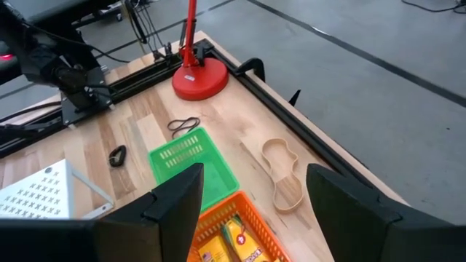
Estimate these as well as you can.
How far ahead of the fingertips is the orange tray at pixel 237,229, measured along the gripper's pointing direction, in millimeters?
181 mm

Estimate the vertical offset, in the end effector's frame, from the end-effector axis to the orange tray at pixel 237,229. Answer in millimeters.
down by 202 mm

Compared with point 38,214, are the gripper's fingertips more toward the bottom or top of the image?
top

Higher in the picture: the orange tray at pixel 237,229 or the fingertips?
the fingertips

